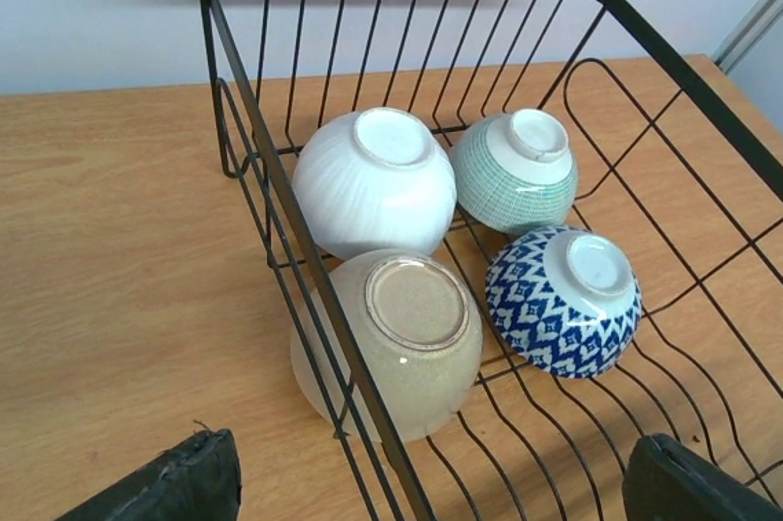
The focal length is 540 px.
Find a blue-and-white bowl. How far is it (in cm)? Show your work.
Pixel: (562, 283)
Endpoints: (503, 249), (627, 345)
Span in pixels = √((627 − 503)² + (345 − 249)²) = 157 px
Physical span ≈ 10.6 cm
Distance from the camera = focal length × physical span ÷ span in pixels = 540 × 10.6 ÷ 157 = 36.5 cm
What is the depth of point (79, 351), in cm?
30.5
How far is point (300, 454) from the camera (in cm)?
31.1
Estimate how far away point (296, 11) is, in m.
0.435
